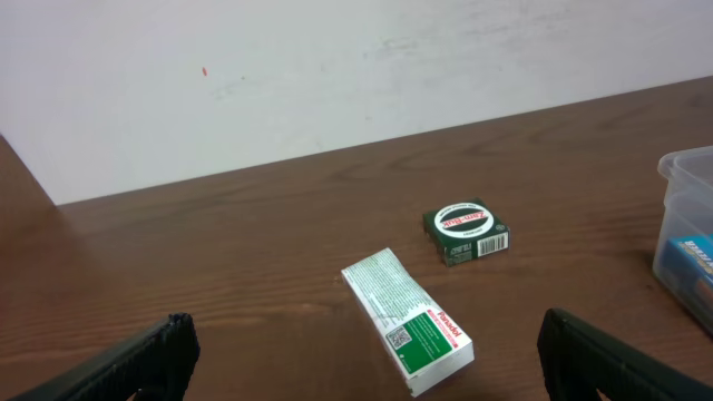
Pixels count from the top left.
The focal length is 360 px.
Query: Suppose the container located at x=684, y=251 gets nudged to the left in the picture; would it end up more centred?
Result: yes
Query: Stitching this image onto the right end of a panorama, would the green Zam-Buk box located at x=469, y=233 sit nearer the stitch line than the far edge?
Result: no
